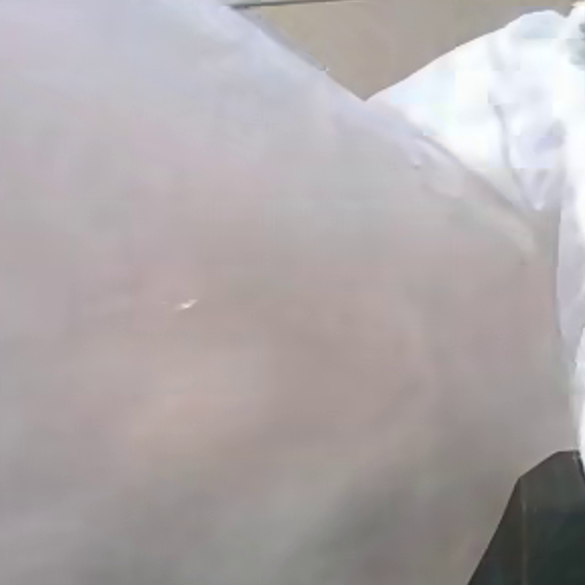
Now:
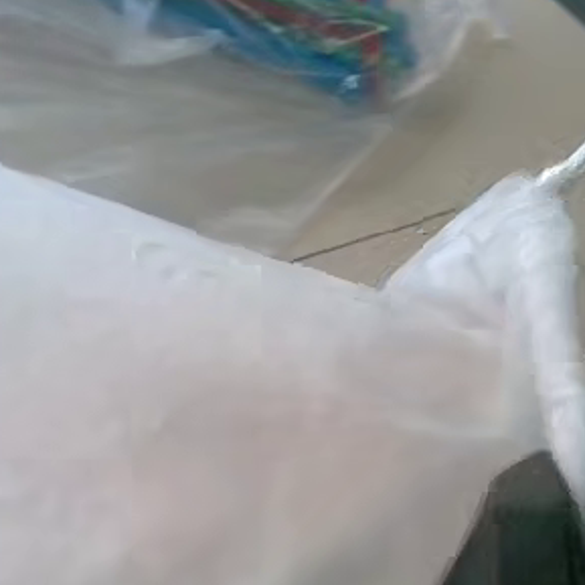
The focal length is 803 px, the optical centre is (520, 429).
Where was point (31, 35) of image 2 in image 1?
out of view
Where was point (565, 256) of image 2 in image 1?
moved
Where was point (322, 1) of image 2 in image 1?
out of view
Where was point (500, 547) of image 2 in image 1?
on the gripper
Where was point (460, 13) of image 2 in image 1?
out of view
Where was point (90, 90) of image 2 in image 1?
out of view
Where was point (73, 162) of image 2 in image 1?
out of view
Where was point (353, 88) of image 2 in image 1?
out of view
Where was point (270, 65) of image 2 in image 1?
out of view
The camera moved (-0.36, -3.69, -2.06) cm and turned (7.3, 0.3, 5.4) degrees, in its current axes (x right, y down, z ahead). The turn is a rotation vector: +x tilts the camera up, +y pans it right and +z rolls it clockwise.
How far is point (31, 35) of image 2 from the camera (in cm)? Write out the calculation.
Match in image 1: out of view, so can't triangulate
Depth by eye ≈ 25.3 cm
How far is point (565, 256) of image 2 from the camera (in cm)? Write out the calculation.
Match in image 1: it moved, so can't triangulate
Depth by eye ≈ 12.3 cm
